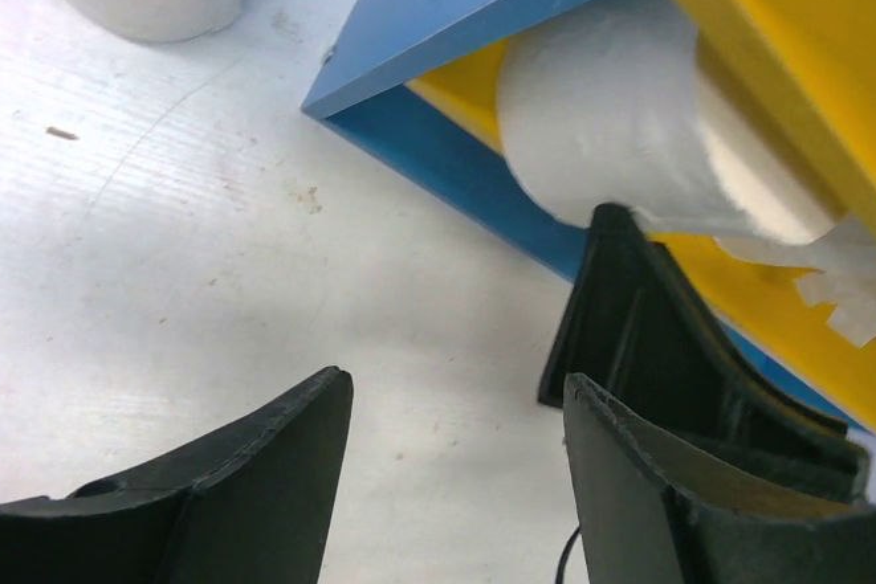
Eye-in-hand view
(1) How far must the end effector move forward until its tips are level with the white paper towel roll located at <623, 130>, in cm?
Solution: 7.8cm
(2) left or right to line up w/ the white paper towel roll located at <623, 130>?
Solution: right
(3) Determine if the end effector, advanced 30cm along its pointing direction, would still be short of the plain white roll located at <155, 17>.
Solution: no
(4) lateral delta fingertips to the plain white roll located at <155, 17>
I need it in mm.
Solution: left: 158mm
